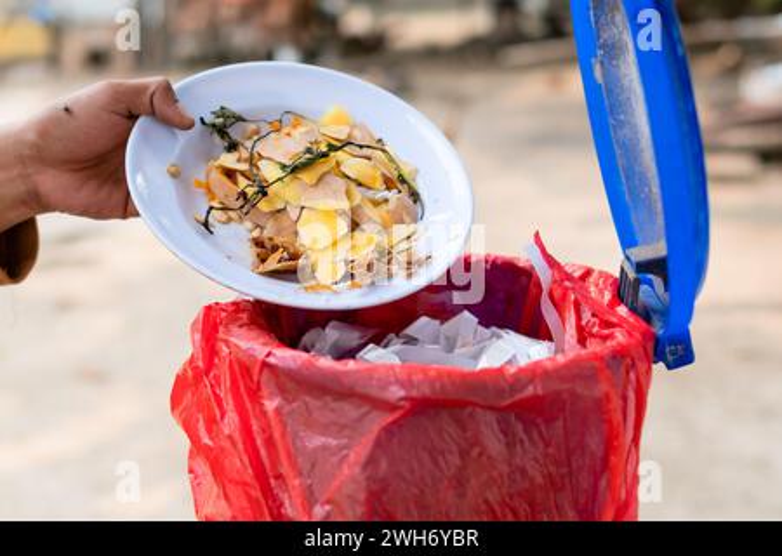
From the camera, how far is the white ceramic plate? (in cm) -> 118.5 centimeters
From the camera, how far is the surface at (188, 384)? (in cm) -> 108.5 centimeters
From the camera, how far is the red plastic bag? (in cm) -> 96.8 centimeters
From the camera, how far is the surface at (556, 386)? (in cm) -> 96.9 centimeters
From the camera, how far is the surface at (362, 397)? (in cm) -> 97.0 centimeters
From the camera, how far is the surface at (680, 79)? (in cm) -> 94.7 centimeters
The red plastic bag near (419, 414) and the surface at (680, 79): distance? (in cm) -> 24.9 centimeters
